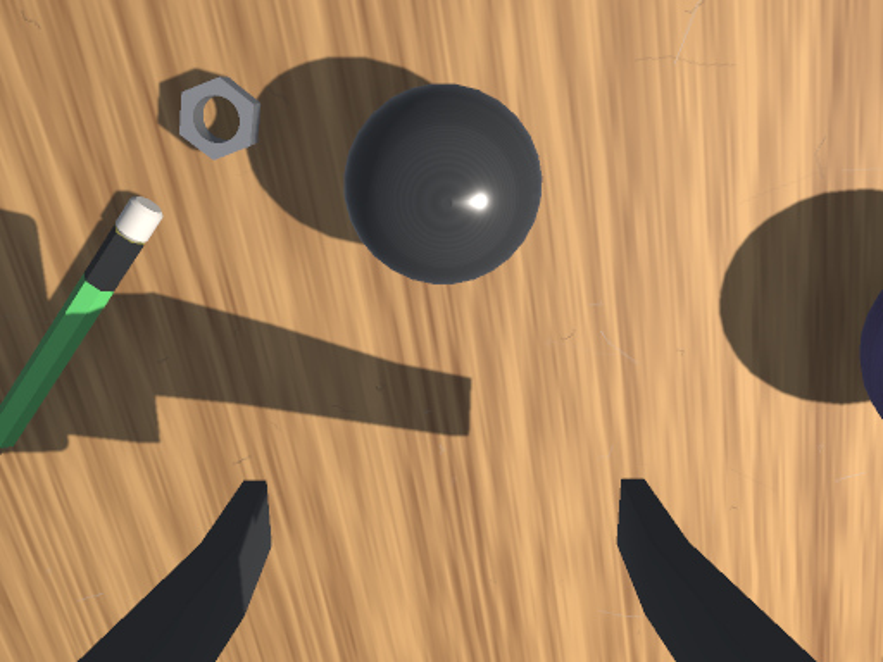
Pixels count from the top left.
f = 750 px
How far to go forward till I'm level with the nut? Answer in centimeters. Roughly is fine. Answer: ~3 cm
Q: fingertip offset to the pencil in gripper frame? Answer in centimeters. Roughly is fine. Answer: 9 cm left; 4 cm up; 3 cm forward
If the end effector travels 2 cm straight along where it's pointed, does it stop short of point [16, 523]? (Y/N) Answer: Y
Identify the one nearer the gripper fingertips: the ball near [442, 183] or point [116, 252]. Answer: the ball near [442, 183]
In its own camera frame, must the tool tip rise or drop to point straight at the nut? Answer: up
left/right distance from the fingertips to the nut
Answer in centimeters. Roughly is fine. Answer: 6 cm left
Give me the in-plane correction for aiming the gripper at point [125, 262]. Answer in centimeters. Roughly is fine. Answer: 8 cm left; 5 cm up
